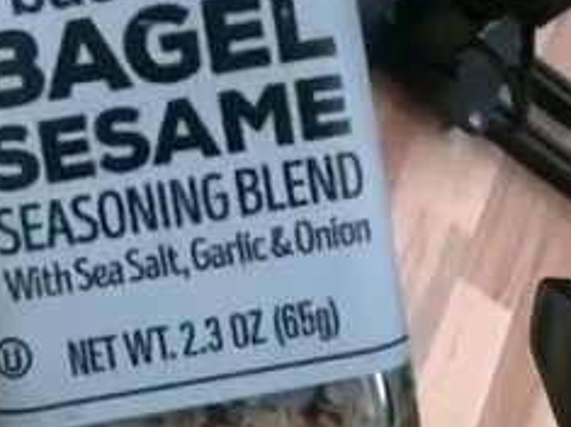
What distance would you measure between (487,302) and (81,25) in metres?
0.459

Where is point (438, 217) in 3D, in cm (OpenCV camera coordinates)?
(9.5, 0.2, 51.0)

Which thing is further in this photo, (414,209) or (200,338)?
(414,209)

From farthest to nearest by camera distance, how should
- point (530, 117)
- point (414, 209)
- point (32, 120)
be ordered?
point (530, 117) > point (414, 209) > point (32, 120)

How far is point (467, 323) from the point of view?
491mm

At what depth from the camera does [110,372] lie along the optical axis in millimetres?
77

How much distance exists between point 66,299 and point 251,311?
1.8 centimetres

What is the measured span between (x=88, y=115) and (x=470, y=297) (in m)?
0.449

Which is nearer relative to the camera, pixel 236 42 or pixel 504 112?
pixel 236 42

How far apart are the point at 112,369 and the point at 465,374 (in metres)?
0.426

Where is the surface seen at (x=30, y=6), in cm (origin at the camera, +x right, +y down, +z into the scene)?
(-2.5, -2.0, 7.3)

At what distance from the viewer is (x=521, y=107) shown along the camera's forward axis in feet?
1.771

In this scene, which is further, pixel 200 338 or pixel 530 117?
pixel 530 117

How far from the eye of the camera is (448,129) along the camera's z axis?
1.768ft

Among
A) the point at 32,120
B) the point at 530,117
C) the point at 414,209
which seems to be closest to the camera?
the point at 32,120

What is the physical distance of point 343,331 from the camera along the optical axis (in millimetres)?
80

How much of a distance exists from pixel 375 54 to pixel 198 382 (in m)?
0.459

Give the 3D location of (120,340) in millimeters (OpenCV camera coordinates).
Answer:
(-16, 12, 77)

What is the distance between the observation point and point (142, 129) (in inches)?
2.94

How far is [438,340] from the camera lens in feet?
1.566

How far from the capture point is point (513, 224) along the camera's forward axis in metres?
0.534

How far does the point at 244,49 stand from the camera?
7.5cm
